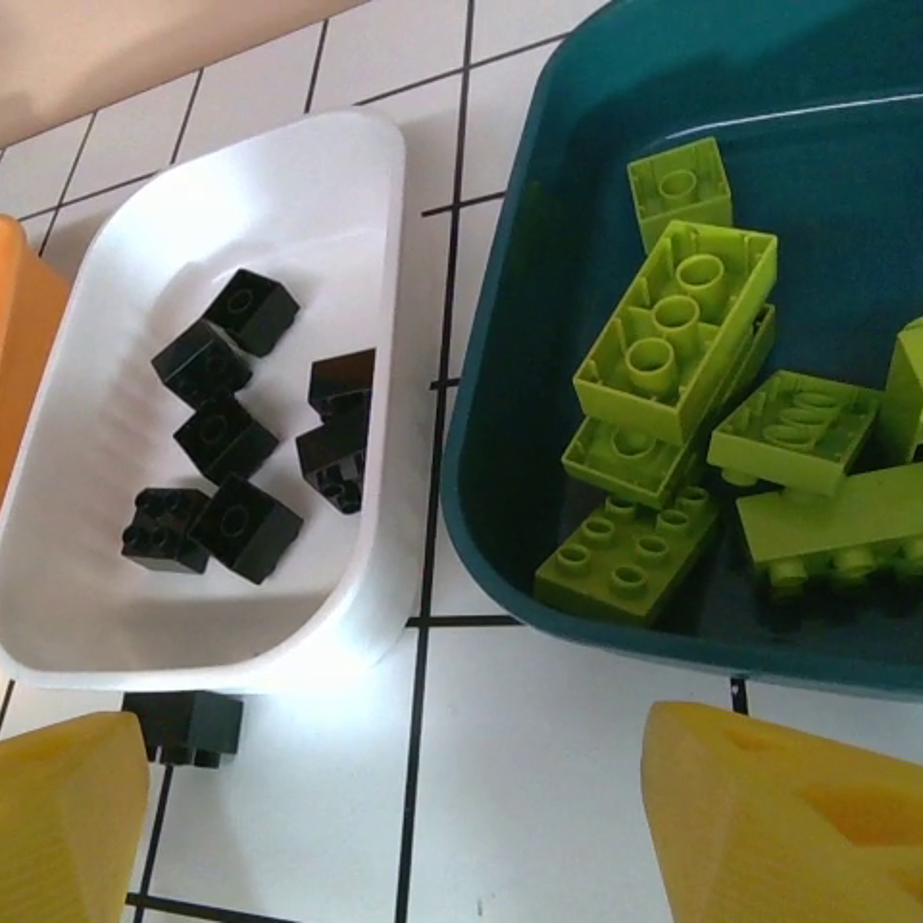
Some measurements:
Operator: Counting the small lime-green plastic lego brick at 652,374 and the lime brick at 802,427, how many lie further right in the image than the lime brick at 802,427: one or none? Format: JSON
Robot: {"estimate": "none"}
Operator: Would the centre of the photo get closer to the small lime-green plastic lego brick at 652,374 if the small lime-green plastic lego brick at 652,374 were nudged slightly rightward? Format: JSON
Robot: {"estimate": "no"}
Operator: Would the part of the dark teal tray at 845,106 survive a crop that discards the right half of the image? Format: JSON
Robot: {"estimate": "no"}
